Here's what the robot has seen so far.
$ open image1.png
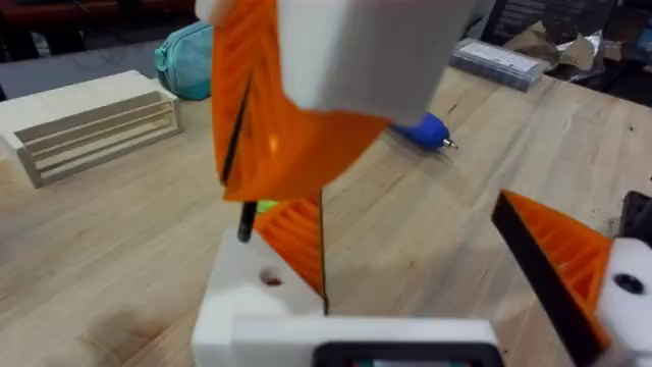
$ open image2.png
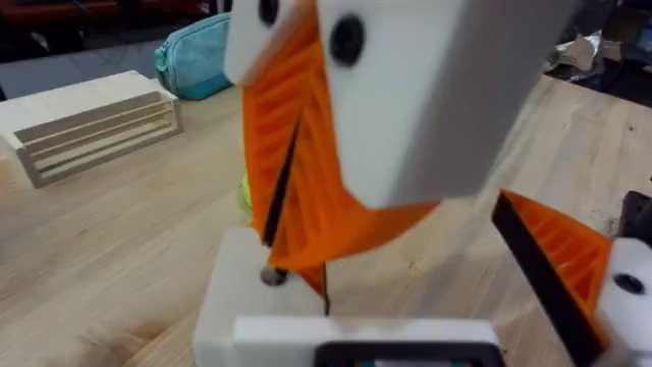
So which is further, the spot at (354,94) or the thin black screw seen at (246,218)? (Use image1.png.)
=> The thin black screw seen at (246,218)
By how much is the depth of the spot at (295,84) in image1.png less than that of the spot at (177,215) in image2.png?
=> 30.7 centimetres
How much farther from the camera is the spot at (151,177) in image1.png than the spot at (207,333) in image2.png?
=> 32.6 centimetres
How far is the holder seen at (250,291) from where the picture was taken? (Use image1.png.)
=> 13.0 centimetres
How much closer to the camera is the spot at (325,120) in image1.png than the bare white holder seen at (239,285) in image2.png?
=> 4.3 centimetres
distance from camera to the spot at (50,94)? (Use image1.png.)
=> 45.9 centimetres
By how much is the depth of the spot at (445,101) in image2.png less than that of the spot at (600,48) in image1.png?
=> 122.3 centimetres
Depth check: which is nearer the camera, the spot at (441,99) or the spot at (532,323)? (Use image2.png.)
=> The spot at (441,99)
